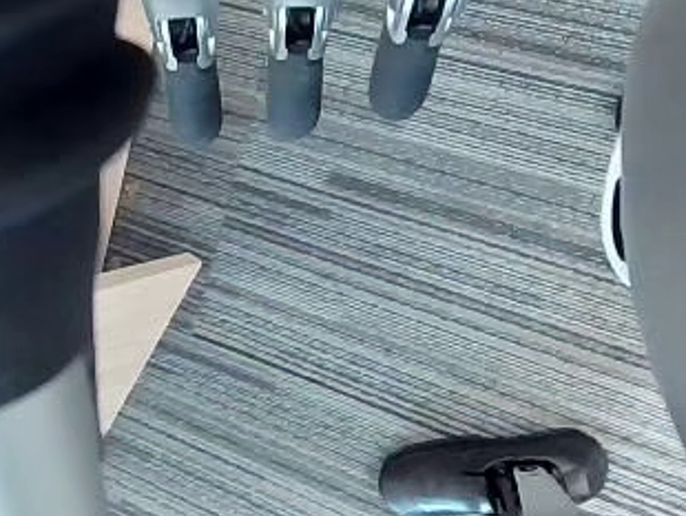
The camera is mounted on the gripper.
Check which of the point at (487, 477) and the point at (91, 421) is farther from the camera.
point at (487, 477)
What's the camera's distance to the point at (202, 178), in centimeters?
66.1
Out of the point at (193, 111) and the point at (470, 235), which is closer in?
point at (193, 111)
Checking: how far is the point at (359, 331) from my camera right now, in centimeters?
64.5
